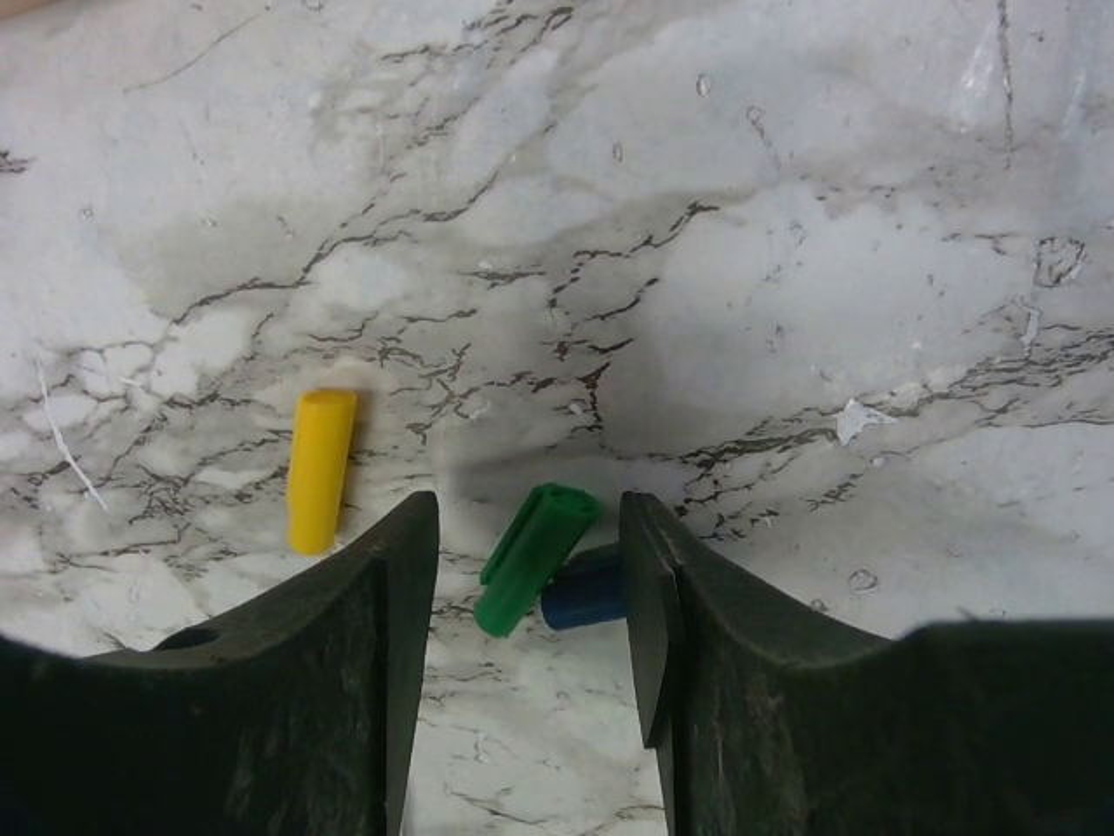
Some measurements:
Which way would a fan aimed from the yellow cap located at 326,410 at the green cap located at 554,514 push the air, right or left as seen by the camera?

right

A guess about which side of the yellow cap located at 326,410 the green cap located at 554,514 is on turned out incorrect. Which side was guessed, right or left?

left

